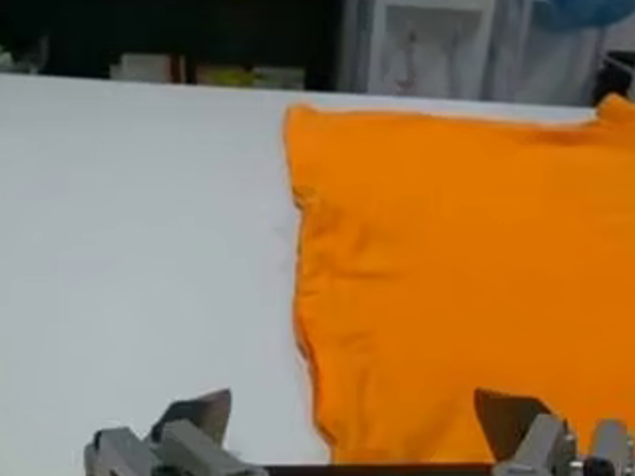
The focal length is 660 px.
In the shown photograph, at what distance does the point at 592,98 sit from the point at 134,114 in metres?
1.827

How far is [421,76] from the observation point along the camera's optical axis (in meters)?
1.681

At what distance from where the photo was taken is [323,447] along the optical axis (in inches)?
9.39

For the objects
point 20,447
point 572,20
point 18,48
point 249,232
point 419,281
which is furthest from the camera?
point 18,48

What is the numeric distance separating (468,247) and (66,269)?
0.224 metres

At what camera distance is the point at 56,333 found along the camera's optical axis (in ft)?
0.955

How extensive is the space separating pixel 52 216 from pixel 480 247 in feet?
0.844

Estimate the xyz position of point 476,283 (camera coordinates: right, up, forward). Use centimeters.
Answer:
(8.6, -2.5, 34.9)

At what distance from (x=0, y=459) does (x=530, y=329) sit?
9.11 inches

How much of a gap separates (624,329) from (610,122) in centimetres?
39.3

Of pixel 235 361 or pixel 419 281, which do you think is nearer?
pixel 235 361

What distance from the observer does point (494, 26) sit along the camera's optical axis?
6.262 ft

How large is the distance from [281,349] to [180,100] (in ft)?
1.350

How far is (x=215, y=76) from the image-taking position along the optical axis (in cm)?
191.1

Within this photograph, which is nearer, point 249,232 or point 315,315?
point 315,315

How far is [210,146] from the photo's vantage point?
52.7 centimetres

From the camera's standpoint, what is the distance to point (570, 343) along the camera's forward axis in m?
0.304

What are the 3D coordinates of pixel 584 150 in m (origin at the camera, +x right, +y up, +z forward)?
(0.235, 0.077, 0.571)

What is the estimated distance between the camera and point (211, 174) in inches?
18.65

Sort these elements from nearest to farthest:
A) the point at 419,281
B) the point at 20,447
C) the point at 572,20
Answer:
the point at 20,447, the point at 419,281, the point at 572,20

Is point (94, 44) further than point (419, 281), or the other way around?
point (94, 44)

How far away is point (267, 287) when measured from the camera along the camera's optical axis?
337mm

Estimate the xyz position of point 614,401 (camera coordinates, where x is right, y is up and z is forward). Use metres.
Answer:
(0.124, -0.068, 0.268)
